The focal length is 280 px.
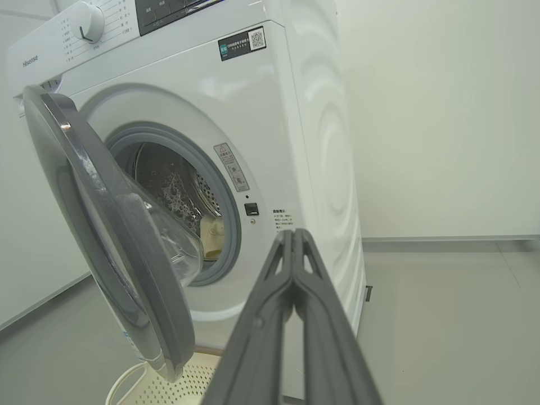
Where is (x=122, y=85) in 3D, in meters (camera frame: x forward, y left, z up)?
(0.449, 0.230, 0.183)

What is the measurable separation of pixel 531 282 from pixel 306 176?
0.847 meters

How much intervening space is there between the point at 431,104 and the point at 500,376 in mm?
744

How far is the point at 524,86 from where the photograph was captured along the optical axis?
2.361 feet

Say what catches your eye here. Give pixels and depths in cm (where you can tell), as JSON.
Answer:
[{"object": "clothes", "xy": [212, 236], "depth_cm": 66.8}, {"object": "perforated steel drum", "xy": [172, 180]}]

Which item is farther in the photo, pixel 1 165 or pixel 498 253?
pixel 1 165

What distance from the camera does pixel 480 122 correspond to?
79.3cm

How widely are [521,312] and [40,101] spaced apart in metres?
1.054

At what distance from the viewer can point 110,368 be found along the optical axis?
0.846 meters

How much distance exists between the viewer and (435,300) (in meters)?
0.785

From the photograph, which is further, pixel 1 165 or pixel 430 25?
pixel 1 165

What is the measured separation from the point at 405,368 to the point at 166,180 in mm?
711

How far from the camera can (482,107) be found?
2.550ft

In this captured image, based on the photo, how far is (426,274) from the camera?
902 millimetres

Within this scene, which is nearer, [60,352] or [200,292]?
[200,292]

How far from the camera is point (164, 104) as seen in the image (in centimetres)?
43.9

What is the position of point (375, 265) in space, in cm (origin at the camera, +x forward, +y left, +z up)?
(102.0, -39.8, -23.7)

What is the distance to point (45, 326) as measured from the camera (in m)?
1.156
